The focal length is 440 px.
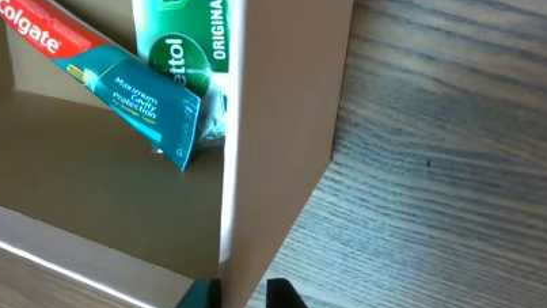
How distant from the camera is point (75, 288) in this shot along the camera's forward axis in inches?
11.70

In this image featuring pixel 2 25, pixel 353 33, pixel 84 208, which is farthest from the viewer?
pixel 2 25

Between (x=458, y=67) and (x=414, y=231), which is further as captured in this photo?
(x=414, y=231)

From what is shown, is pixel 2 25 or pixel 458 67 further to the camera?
pixel 2 25

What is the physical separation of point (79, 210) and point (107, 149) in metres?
0.04

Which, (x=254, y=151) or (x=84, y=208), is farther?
(x=84, y=208)

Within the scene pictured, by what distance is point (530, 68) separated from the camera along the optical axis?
0.16 meters

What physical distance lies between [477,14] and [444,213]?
0.257 feet

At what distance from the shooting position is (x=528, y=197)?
17.2 centimetres

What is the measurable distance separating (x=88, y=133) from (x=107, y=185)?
4.4 centimetres

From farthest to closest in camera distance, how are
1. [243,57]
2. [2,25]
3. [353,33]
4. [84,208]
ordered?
[2,25]
[353,33]
[84,208]
[243,57]

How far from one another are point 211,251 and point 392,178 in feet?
0.29

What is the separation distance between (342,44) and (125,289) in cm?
11.1

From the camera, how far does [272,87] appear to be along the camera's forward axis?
97mm

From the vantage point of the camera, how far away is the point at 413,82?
17.0 cm

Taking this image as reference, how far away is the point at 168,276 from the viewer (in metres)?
0.13

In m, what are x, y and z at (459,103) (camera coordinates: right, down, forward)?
(0.068, -0.019, 0.167)

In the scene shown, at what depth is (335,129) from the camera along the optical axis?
0.19m

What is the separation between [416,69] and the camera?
0.552 ft

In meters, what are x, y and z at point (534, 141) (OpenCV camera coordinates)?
(0.092, -0.004, 0.164)

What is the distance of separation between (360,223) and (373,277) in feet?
0.09

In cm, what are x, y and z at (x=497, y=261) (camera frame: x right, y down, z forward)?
(8.9, 4.3, 18.5)

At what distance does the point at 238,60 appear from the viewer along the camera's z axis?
7.8 cm
